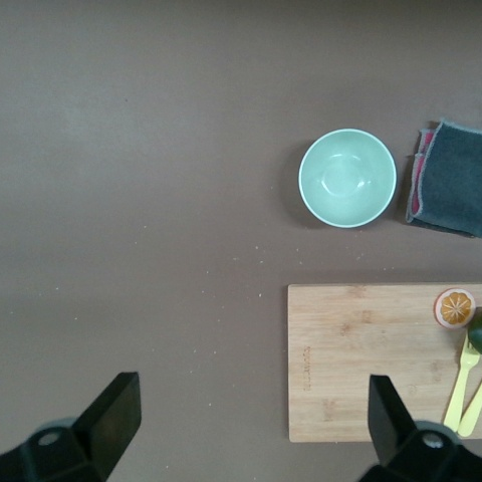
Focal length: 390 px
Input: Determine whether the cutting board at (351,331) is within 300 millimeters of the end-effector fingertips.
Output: No.
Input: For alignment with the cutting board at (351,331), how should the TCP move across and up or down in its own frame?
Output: 110 millimeters to the right, 109 millimeters down.
